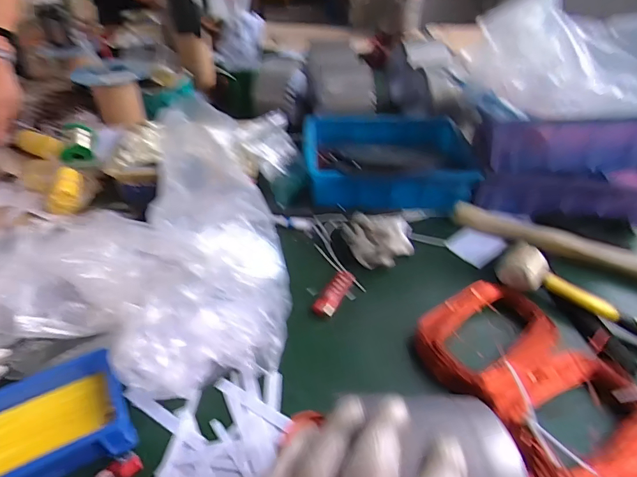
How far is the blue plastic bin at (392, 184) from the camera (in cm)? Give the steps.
Endpoints: (305, 163), (477, 165)
True size ≈ 32.4 cm
Apparent size = √((477 - 305)² + (165 - 163)²) = 172 px
Focal length ≈ 400 px
Depth = focal length · true size / apparent size = 400 · 32.4 / 172 = 75.3 cm
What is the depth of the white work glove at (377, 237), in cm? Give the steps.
Endpoints: (341, 232), (410, 232)
True size ≈ 10.7 cm
Apparent size = 410 - 341 = 69 px
Depth = focal length · true size / apparent size = 400 · 10.7 / 69 = 62.0 cm
